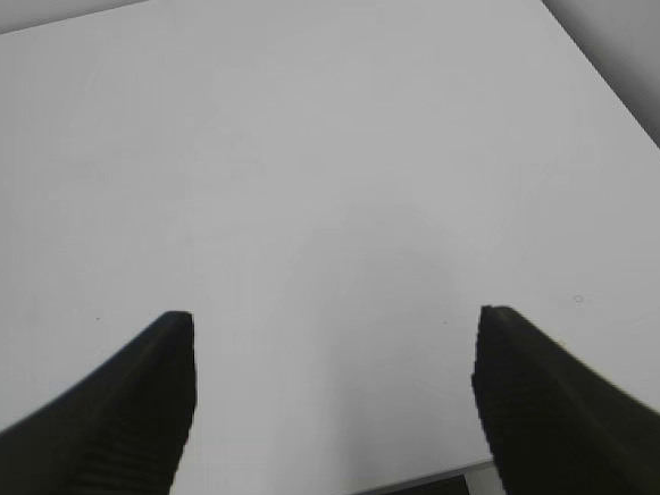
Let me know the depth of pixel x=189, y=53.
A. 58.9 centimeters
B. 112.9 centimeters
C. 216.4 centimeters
A
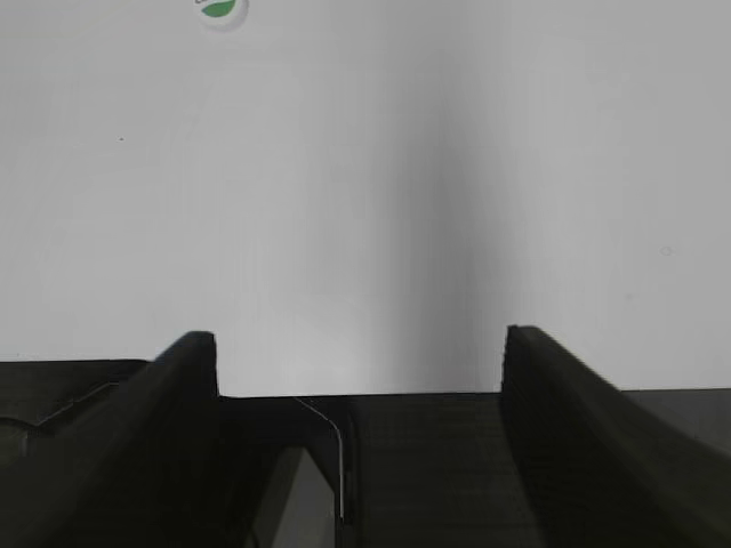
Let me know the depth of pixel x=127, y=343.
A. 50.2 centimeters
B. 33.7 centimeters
B
